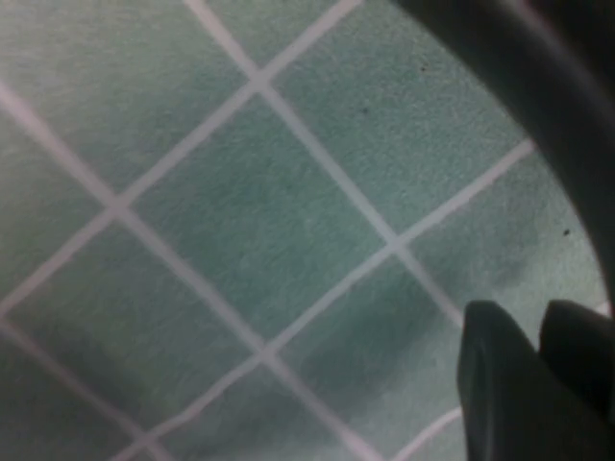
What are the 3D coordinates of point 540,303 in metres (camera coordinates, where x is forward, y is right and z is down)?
(0.151, 0.062, 0.017)

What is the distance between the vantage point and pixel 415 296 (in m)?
0.148

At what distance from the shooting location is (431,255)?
0.145m

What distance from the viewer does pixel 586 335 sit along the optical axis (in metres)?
0.096

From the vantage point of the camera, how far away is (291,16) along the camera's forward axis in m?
0.122

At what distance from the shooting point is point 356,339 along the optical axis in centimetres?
15.2

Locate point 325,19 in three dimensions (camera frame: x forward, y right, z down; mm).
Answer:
(123, 5, -46)

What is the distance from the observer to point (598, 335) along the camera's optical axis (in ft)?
0.307

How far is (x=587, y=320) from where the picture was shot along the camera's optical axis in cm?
10.0

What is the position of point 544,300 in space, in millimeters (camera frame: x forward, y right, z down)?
(151, 63, 16)

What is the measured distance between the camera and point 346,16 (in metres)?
0.123

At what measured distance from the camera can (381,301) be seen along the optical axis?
0.148m
